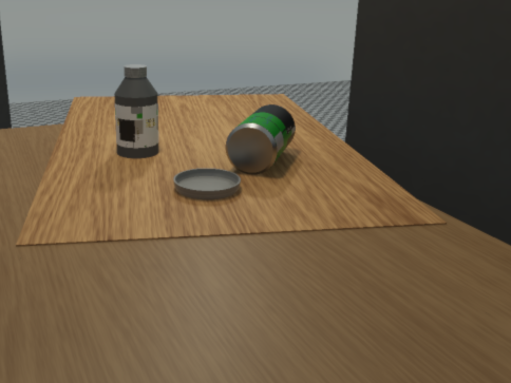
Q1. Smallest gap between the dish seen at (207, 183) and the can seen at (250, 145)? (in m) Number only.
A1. 0.024

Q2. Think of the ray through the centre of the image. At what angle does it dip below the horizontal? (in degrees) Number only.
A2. 21

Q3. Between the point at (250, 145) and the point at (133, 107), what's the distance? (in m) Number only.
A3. 0.165

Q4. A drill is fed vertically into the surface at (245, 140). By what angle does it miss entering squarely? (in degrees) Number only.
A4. 90

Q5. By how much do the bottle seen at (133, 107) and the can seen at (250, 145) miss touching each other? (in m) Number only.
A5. 0.109

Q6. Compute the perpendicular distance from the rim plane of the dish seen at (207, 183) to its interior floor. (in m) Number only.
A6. 0.009

